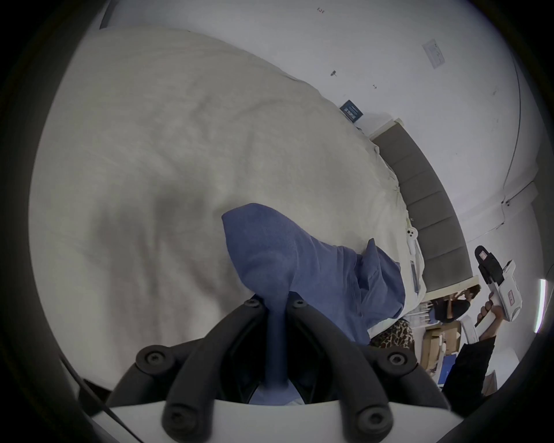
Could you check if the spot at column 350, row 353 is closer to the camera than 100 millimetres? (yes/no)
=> Yes
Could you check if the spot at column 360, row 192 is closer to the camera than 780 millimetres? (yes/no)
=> Yes
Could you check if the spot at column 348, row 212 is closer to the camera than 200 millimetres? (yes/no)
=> No
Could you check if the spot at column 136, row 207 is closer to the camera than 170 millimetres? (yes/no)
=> Yes
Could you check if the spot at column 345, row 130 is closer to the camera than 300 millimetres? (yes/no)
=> No
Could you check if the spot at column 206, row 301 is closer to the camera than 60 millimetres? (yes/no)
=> No
